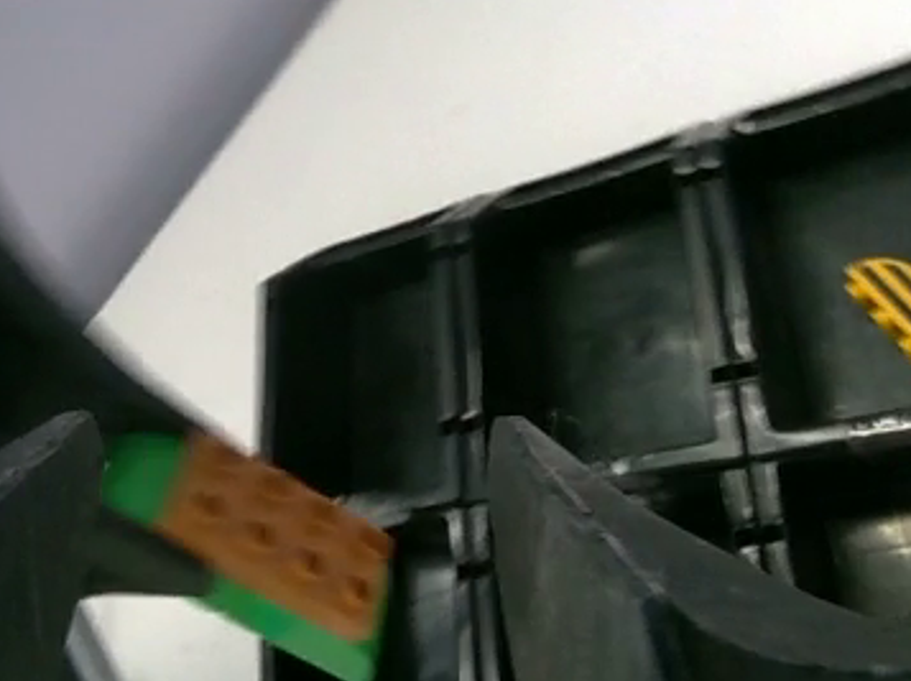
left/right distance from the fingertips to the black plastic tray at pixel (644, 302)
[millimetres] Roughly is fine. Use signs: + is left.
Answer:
-162
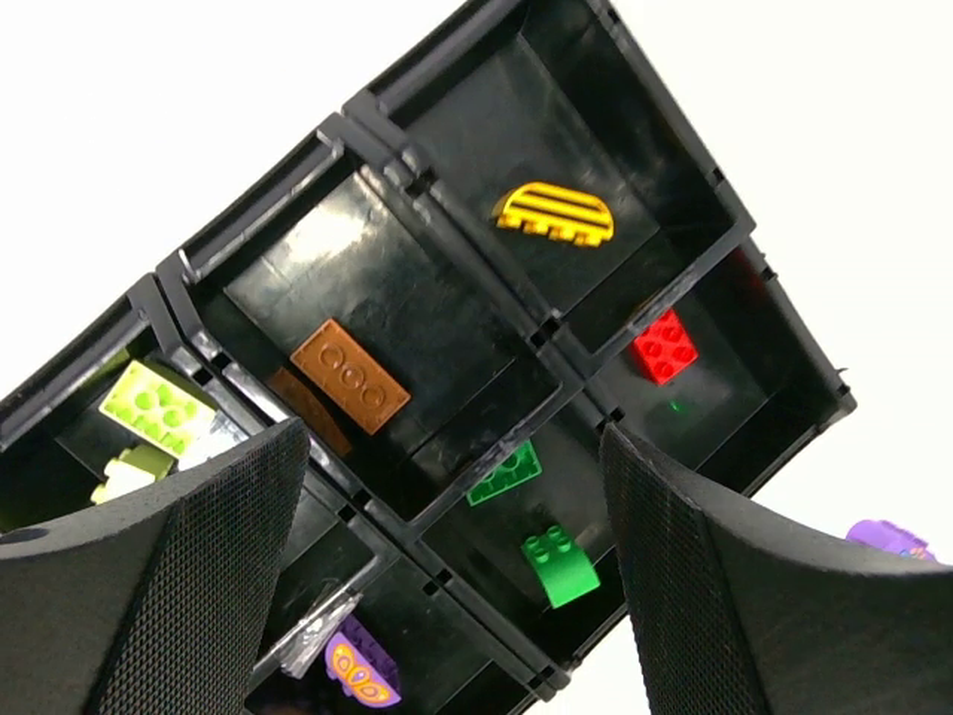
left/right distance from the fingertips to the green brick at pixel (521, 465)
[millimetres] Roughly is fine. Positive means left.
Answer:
-33
